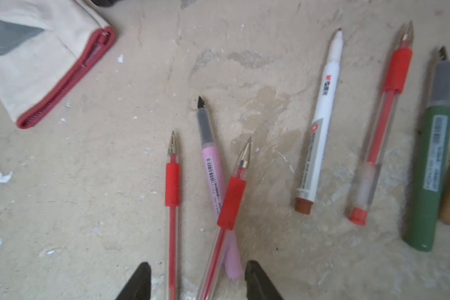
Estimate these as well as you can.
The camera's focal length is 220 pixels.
What planar nudge makes the fingers point straight at the red pen at (402, 54)?
Right 136 mm / up 77 mm.
Is the red pen at (402, 54) beyond where the jaws end up after a 50 mm advance along their pointing direction? Answer yes or no.
Yes.
In the wrist view, how should the gripper be shifted to sit in line with the brown cap at (303, 204)?
Right 66 mm / up 0 mm.
How far in front of the end effector tip, along its axis, is the brown cap at (303, 204)?
46 mm.
